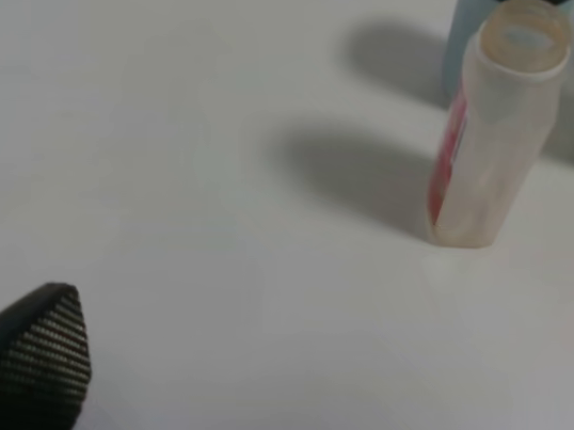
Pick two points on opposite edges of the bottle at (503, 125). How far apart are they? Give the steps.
Physical span ≈ 4.9 cm
Endpoints: (450, 111), (546, 137)
Apparent span = √((546 - 450)² + (137 - 111)²) = 99 px
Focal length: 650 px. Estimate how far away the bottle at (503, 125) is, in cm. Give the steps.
Depth = focal length × physical span / apparent span = 650 × 4.9 / 99 = 32.2 cm
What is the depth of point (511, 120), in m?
0.312
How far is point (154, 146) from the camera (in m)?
0.428
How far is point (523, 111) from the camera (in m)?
0.309
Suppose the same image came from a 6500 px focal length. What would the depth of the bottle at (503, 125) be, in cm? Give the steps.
Depth = focal length × physical span / apparent span = 6500 × 4.9 / 99 = 321.7 cm
